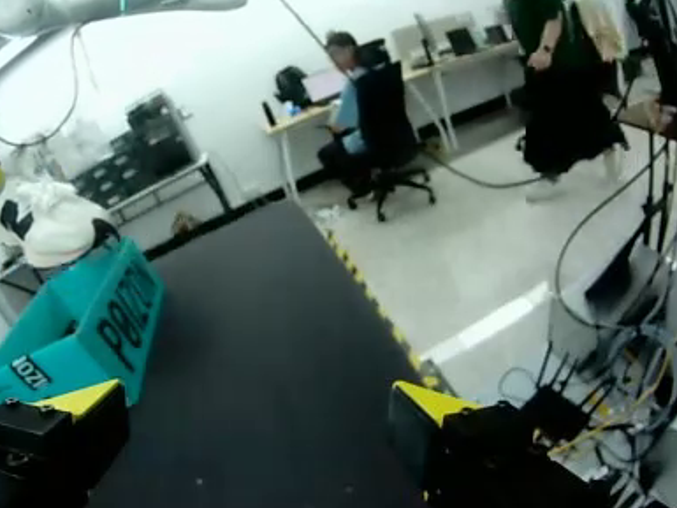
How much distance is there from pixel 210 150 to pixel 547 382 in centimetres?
306.0

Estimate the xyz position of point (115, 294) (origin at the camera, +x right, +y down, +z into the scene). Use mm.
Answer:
(-394, 76, 574)

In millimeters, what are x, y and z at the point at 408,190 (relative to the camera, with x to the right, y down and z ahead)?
(535, -463, 2720)

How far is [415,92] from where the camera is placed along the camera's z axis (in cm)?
296.1

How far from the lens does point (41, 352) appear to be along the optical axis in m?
0.401

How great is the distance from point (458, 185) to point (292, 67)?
5.749 ft

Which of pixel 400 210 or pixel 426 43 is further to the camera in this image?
pixel 426 43

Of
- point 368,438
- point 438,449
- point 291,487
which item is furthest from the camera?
point 368,438

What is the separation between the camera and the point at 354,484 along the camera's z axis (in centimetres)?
31.2

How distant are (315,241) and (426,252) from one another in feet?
4.358

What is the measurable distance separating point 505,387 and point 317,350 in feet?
2.699

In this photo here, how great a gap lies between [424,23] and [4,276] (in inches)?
185.35

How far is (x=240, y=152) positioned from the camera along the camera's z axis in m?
3.161

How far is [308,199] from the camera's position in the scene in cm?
325.2

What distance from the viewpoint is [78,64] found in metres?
2.372

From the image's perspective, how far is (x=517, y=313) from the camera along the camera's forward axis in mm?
1388

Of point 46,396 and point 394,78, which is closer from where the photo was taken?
point 46,396

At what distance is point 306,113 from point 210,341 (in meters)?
2.493

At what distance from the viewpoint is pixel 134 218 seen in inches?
123.08

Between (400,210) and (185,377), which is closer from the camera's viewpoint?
(185,377)

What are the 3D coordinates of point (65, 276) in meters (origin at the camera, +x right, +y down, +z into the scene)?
(-0.662, 0.062, 0.733)

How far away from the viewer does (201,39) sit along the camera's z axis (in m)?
2.658

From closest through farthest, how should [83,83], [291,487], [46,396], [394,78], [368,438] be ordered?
[291,487], [368,438], [46,396], [394,78], [83,83]
